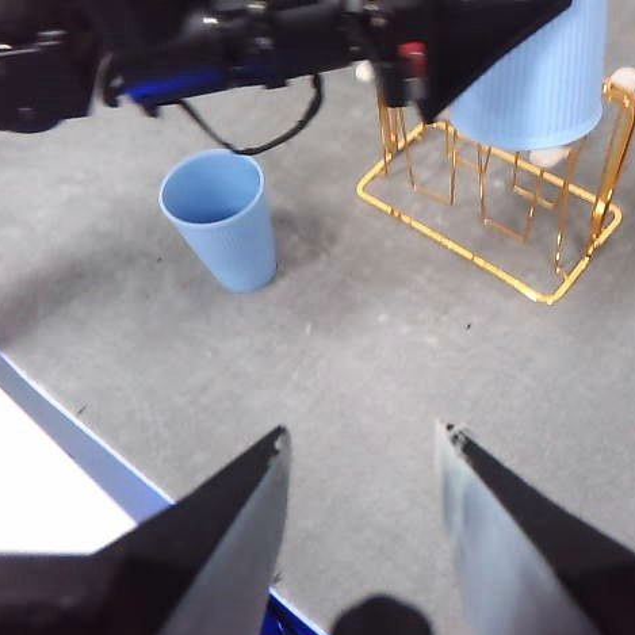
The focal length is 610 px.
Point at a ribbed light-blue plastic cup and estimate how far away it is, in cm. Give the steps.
Pixel: (210, 196)
Edges: (205, 152), (229, 288)
Apparent size = sqrt((229 - 205)^2 + (288 - 152)^2) = 138 px
True size: about 11.7 cm
Distance = focal length * true size / apparent size = 610 * 11.7 / 138 = 51.7 cm
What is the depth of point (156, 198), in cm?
62.4
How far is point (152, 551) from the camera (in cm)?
7.9
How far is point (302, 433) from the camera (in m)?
0.481
